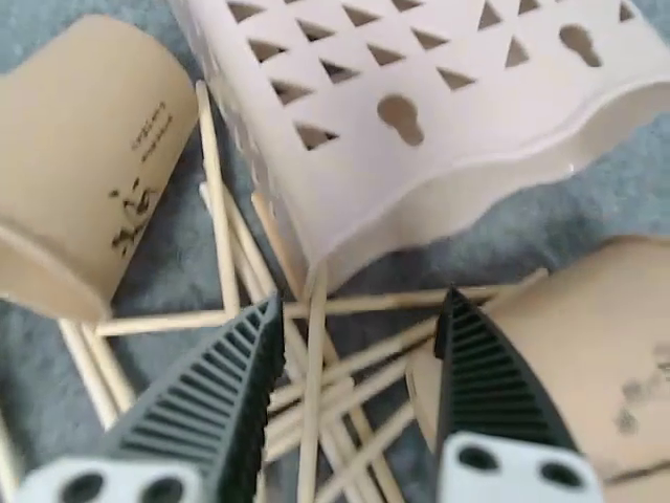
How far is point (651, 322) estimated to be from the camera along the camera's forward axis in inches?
4.92

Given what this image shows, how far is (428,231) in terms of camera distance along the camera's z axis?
18.0 cm

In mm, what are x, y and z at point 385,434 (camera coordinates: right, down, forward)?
(18, 60, 162)

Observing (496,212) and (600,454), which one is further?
(496,212)

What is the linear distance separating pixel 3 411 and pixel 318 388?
0.391ft

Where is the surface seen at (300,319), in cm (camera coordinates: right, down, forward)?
(-1.3, 2.3, 17.7)

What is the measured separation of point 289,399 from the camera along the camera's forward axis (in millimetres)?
165

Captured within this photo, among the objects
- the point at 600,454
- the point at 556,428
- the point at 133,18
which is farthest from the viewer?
the point at 133,18

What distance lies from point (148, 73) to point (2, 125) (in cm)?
5.0

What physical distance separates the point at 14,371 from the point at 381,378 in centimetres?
13.9

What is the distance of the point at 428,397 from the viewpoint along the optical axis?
159 mm

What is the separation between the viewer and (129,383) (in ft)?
0.585

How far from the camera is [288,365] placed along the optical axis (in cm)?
16.8

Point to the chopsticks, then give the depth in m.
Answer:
[312,419], 0.162 m

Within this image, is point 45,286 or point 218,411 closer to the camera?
point 218,411

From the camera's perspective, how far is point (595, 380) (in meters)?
0.122

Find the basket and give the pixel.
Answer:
[450, 157]

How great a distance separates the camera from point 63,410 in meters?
0.176

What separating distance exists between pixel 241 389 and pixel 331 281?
8.4 cm
